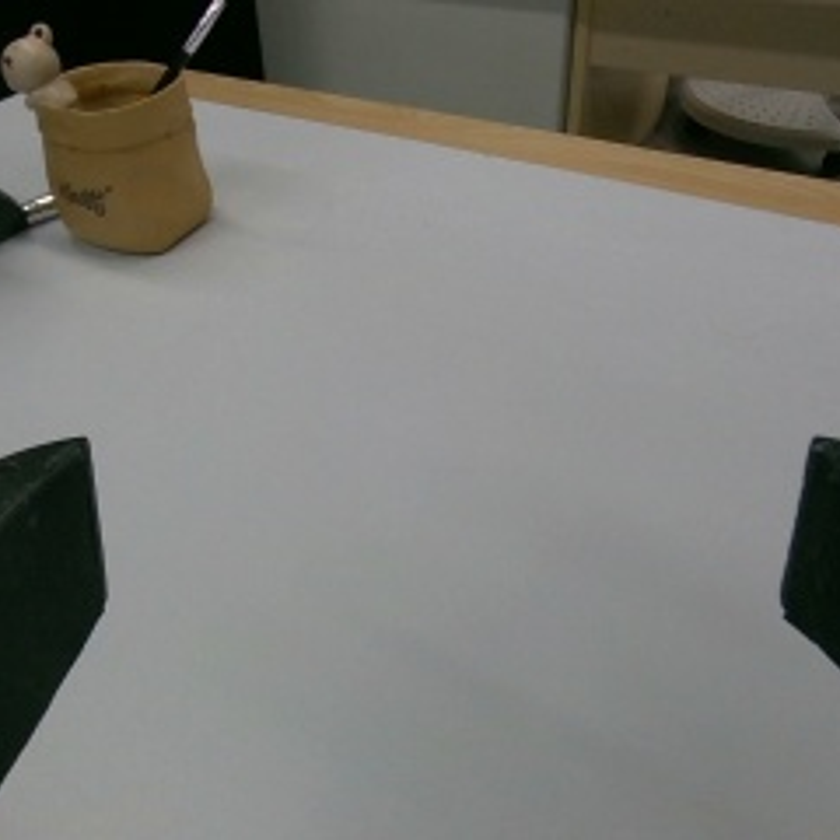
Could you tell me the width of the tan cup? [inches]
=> 2.9 inches
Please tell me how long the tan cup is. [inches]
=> 4.2 inches
